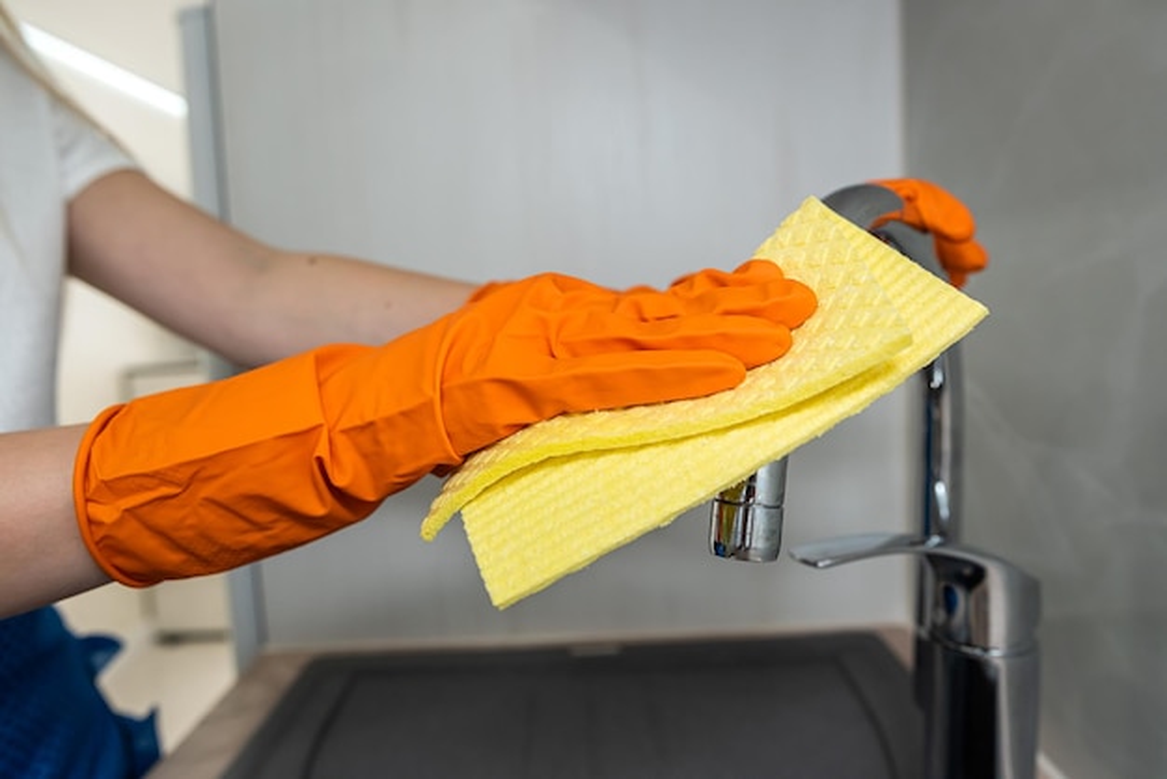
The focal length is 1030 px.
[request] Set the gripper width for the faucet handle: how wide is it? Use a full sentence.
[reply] The faucet handle has a width of 4.3 centimetres.
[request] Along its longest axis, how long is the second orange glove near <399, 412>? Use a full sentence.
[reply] The span of the second orange glove near <399, 412> along its longest direction is 28.6 centimetres.
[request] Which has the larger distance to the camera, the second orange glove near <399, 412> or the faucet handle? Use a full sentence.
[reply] For the second orange glove near <399, 412> versus the faucet handle, the deeper object is the faucet handle.
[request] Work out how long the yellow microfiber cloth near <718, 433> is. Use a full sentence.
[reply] Physically, the yellow microfiber cloth near <718, 433> is about 18.1 centimetres in length.
